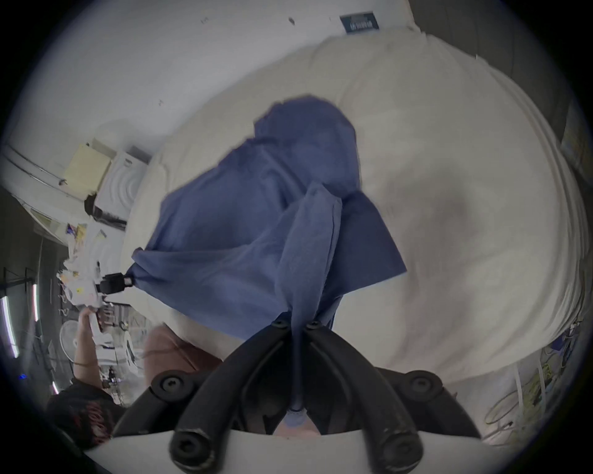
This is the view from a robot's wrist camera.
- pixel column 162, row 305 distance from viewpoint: 37.9 cm
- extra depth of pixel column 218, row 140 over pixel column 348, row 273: 26.6 cm
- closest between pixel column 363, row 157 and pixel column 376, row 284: pixel column 376, row 284
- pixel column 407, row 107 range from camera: 20.0 cm
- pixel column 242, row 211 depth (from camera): 27.8 cm
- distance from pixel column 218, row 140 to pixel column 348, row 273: 51.2 cm
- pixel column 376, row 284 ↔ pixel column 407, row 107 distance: 28.8 cm
